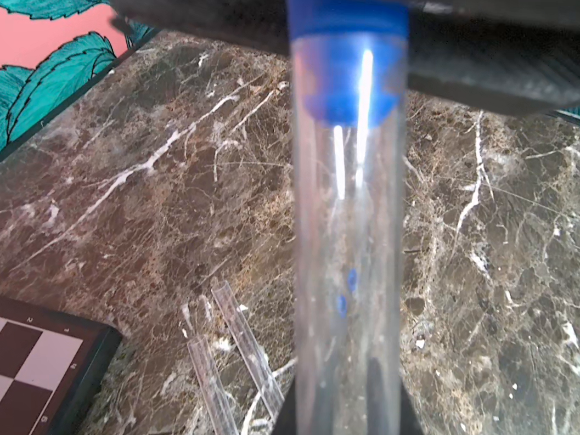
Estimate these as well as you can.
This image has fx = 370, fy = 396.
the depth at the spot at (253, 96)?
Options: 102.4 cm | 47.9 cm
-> 47.9 cm
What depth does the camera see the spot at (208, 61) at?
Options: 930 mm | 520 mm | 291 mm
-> 520 mm
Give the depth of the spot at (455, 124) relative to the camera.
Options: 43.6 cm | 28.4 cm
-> 43.6 cm
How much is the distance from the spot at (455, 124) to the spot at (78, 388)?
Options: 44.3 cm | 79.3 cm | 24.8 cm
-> 44.3 cm
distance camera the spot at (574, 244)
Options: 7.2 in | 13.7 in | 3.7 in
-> 13.7 in
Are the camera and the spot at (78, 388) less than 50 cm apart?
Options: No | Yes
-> Yes
